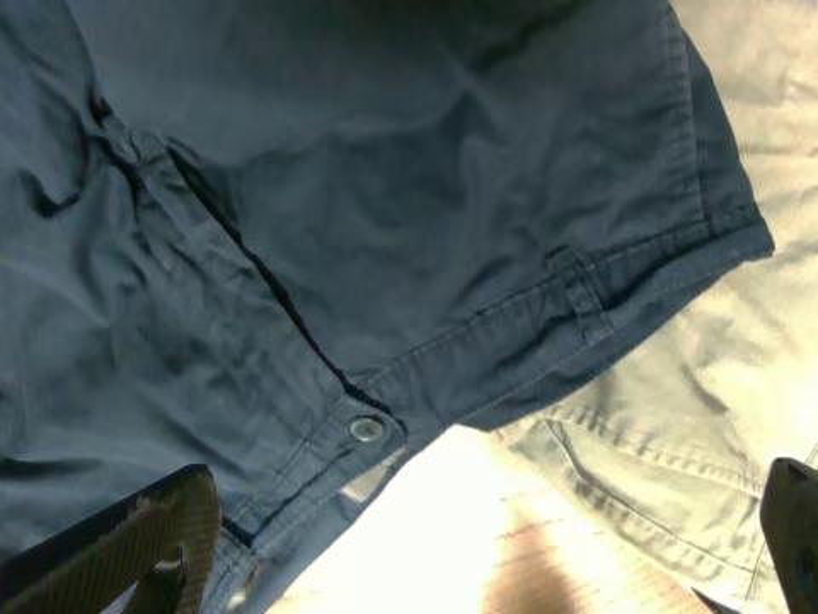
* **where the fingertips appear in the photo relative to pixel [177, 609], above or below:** above
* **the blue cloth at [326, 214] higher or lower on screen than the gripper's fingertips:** higher
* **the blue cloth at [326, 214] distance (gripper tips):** 15.8 cm
